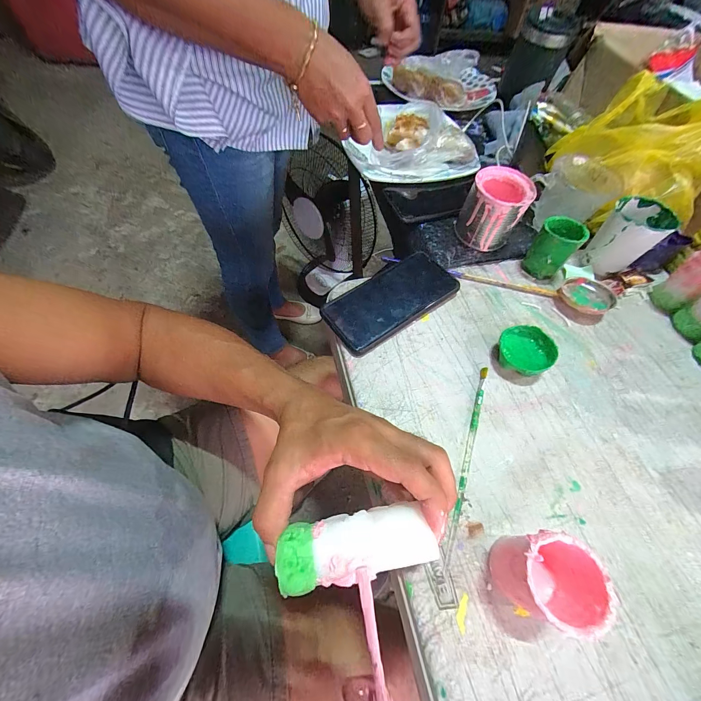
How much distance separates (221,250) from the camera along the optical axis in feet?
2.461

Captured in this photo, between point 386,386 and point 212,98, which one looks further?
point 212,98

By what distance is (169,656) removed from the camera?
25.5cm

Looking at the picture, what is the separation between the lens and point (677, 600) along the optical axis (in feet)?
0.760

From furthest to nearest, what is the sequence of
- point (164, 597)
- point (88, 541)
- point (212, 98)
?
point (212, 98)
point (164, 597)
point (88, 541)

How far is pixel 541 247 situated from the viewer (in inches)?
14.76

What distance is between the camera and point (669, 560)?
0.245 meters

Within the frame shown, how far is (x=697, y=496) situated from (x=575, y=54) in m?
0.718

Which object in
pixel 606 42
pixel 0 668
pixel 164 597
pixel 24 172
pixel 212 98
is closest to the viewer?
pixel 0 668

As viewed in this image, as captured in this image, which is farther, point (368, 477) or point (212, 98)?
point (212, 98)

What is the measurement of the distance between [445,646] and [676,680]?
160mm

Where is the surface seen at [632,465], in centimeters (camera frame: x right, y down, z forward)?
(26.4, 10.8, 28.4)

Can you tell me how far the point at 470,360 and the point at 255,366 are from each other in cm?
22.9

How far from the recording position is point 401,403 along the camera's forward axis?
12.01 inches

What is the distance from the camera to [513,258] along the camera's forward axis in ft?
1.371

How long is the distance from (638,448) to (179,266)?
1.699 metres

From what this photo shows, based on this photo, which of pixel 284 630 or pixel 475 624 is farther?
pixel 284 630

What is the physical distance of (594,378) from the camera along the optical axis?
1.079 ft

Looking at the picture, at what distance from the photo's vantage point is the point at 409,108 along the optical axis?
19.79 inches

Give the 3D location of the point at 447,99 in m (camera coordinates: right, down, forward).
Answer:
(0.174, -0.450, 0.545)

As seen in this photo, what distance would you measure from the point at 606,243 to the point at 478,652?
1.481 feet

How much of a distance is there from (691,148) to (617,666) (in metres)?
0.530

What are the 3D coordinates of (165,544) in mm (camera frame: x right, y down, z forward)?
(-171, 178, 279)
